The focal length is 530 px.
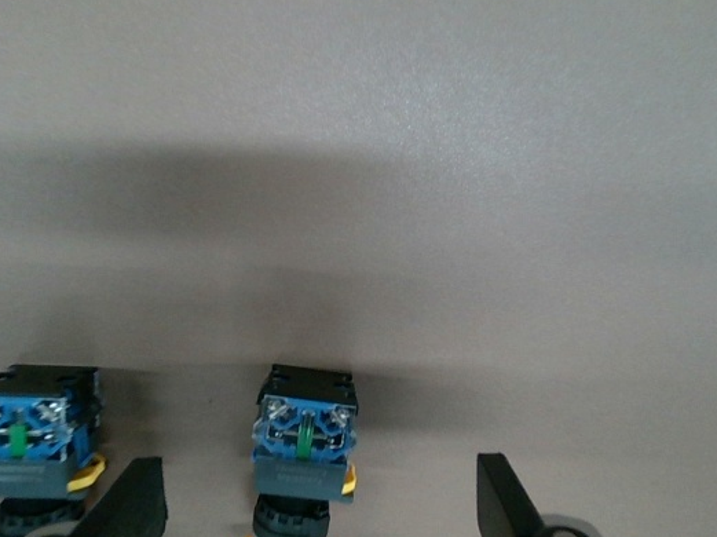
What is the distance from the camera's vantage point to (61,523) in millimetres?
187

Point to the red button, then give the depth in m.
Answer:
[29,442], 0.184 m

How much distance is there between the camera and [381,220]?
0.201 m

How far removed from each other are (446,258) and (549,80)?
0.074 meters

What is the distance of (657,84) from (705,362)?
115mm

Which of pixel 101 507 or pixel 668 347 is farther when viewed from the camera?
pixel 668 347

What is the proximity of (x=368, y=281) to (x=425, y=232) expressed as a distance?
29 millimetres

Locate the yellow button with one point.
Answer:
(300, 461)

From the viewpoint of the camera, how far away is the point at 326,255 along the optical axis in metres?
0.203

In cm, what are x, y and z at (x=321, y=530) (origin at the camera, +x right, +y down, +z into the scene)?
(-1.4, 9.9, 20.0)

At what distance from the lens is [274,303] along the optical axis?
0.677ft

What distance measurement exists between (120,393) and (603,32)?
228mm

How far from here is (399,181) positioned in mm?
198

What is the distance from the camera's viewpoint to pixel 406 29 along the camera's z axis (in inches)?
7.33

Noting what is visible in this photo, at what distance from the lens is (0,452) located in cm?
18.4

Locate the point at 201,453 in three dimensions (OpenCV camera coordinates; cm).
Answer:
(-6.5, 7.7, 21.9)

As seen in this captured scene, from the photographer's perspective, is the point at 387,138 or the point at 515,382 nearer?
the point at 387,138

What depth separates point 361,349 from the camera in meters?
0.212

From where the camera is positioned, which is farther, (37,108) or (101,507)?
(37,108)
